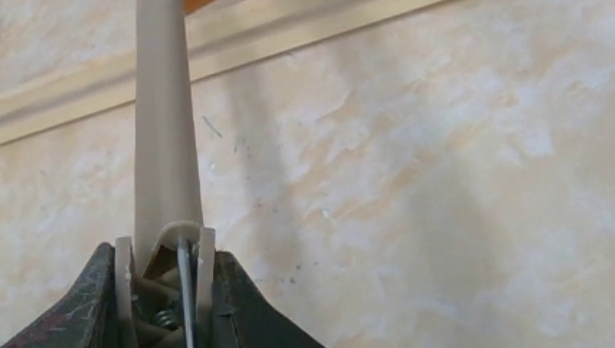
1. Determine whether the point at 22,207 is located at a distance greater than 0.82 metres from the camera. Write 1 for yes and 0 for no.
0
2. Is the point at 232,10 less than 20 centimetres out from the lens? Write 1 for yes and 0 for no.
0
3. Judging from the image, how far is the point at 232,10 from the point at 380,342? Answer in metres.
I'd say 0.20 metres.
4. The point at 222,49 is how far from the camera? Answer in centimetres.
Approximately 39 centimetres.
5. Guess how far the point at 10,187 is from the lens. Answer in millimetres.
459 millimetres or so.
